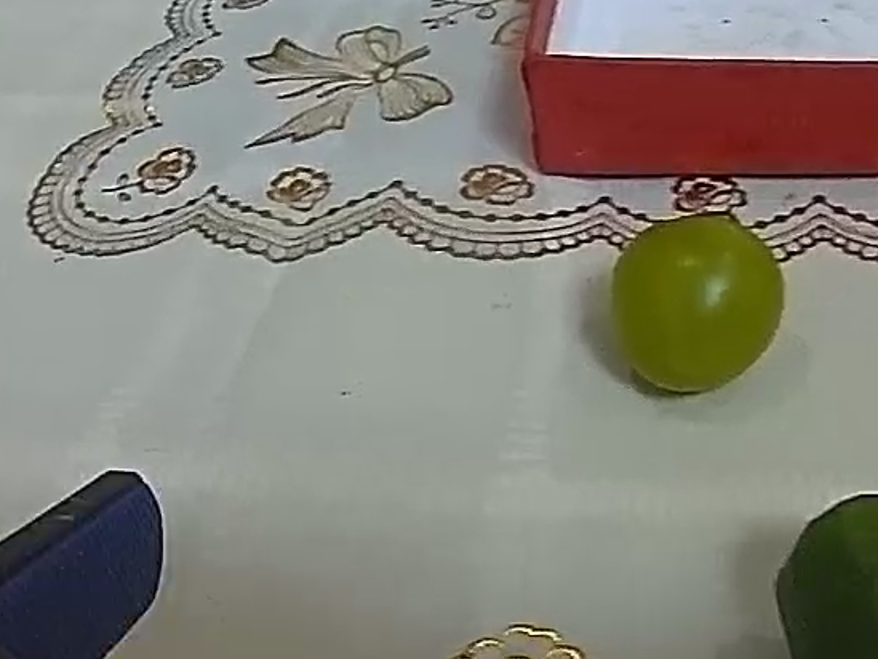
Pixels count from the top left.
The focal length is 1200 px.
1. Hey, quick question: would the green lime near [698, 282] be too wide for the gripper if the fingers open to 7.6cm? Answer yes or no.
no
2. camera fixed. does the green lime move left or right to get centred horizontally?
left
